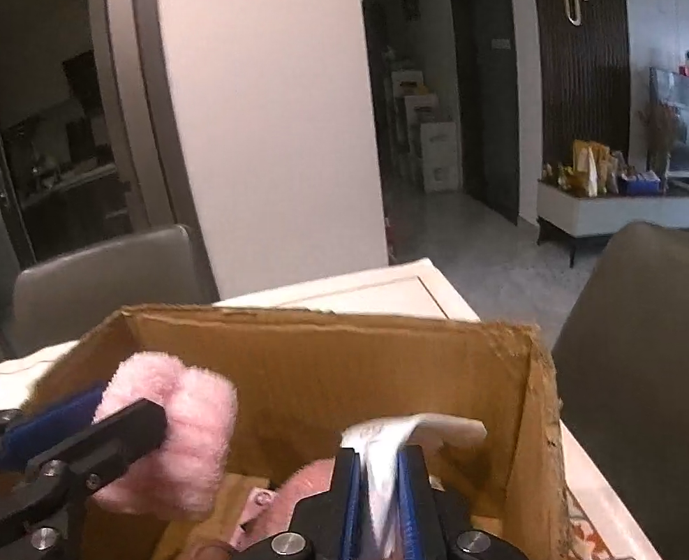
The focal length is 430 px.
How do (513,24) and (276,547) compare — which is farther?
(513,24)

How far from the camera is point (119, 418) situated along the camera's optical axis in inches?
4.50

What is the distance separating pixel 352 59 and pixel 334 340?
1.22 metres

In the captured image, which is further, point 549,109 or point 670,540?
point 549,109

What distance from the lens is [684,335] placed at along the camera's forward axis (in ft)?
0.86

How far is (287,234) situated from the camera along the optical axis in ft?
4.56

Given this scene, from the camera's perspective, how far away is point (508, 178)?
272.9cm

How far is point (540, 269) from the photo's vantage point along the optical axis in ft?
6.98

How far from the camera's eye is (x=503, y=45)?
7.707 feet

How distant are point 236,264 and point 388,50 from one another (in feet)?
10.33

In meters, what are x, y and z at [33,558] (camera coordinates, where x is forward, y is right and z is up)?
(0.059, -0.069, -0.055)

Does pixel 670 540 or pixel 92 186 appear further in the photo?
pixel 92 186

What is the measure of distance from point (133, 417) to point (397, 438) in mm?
82

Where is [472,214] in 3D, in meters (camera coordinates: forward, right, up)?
(3.002, 0.916, 0.495)

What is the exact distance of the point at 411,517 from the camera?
0.259ft

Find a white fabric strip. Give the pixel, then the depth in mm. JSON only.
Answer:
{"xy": [381, 487], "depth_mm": 103}

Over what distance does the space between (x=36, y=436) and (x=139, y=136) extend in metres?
1.46

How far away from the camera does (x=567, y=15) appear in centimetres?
179.1
